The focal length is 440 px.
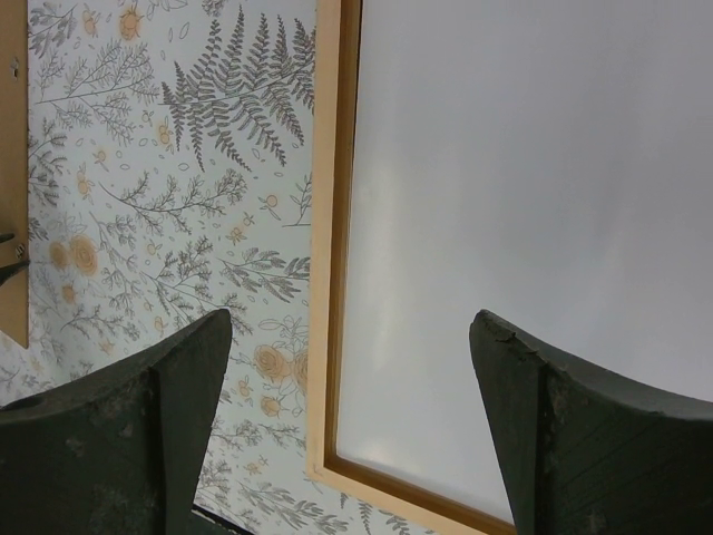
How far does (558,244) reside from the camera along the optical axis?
0.224m

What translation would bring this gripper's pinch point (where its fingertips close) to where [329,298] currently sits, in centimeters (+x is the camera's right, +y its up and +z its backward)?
(-1.4, -0.1, -12.4)

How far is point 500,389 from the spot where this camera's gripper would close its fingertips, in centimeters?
5.4

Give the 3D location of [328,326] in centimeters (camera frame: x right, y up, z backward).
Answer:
(-1.7, -3.6, -27.8)

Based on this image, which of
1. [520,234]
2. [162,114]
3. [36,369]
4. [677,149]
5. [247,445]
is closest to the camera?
[677,149]

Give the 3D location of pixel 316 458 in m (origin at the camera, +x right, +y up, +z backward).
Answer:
(-0.027, -0.135, -0.309)

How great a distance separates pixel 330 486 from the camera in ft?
1.018

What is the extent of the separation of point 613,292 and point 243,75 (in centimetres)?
25.5

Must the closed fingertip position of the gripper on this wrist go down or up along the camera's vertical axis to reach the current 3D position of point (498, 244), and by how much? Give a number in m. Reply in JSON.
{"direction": "up", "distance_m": 0.031}

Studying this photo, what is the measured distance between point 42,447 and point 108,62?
1.195 ft

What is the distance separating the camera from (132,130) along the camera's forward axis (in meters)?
0.342

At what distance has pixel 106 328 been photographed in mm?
419

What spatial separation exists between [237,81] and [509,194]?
190 mm

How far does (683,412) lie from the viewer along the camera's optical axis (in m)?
0.063

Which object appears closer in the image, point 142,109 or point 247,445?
point 142,109

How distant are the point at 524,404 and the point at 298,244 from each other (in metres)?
0.214

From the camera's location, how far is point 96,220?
38.8cm

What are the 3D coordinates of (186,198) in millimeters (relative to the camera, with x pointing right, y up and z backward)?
(-129, 54, -333)

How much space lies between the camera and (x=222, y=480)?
394 millimetres

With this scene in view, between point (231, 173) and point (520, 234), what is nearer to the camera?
point (520, 234)

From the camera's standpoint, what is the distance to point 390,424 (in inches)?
11.69

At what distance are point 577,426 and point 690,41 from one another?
0.628 feet

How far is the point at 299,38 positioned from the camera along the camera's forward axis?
0.262 metres

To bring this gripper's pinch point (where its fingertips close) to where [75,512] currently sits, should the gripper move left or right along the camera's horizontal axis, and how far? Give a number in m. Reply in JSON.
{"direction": "left", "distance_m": 0.042}

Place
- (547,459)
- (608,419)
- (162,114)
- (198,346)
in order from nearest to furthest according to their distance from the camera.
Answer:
(608,419), (547,459), (198,346), (162,114)

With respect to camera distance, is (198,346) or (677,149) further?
(677,149)

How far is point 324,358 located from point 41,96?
34.5cm
